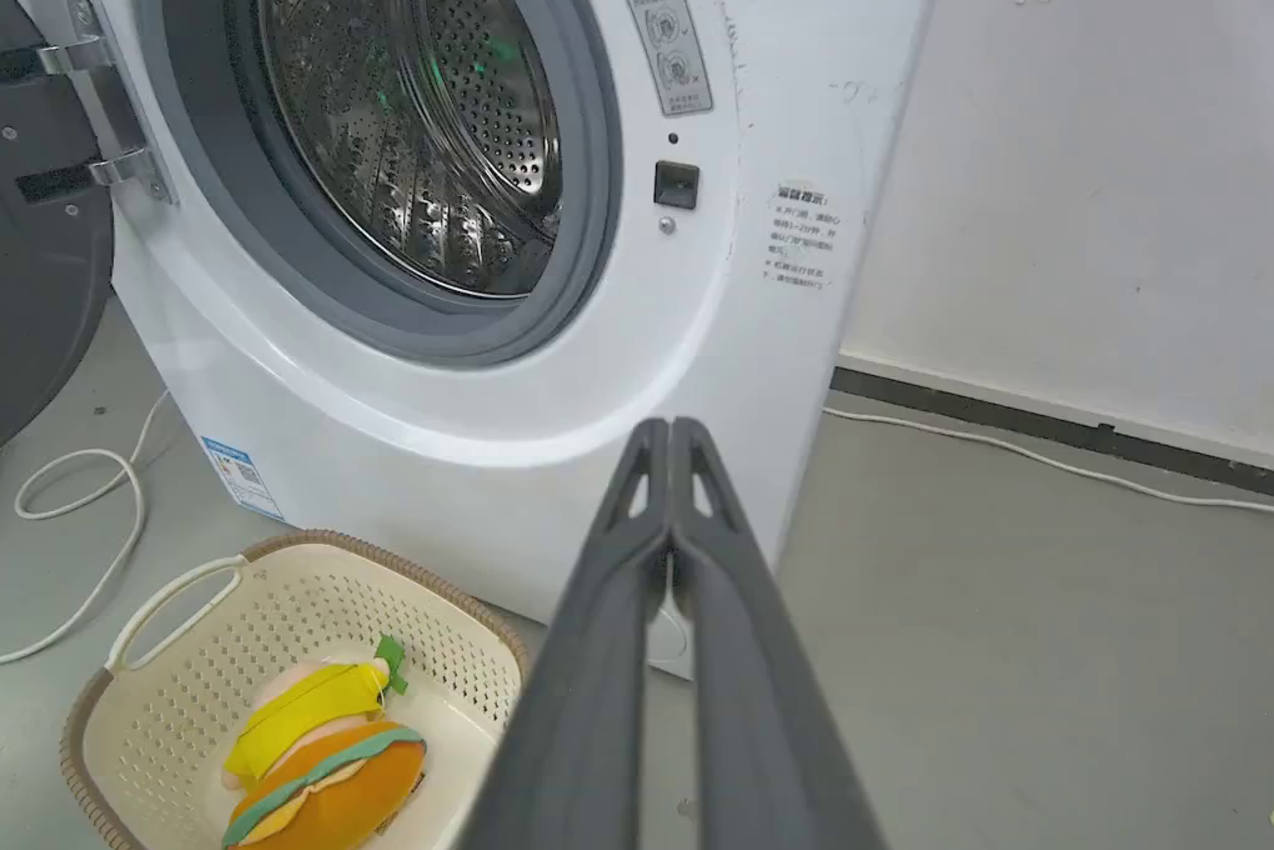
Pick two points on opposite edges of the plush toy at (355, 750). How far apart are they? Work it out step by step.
Actual size ~ 15.5 cm
Opposite edges: (232, 750), (425, 750)
Size in pixels = 425 - 232 = 193 px
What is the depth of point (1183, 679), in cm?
60.6
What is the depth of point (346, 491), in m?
0.585
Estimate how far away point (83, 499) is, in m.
0.741
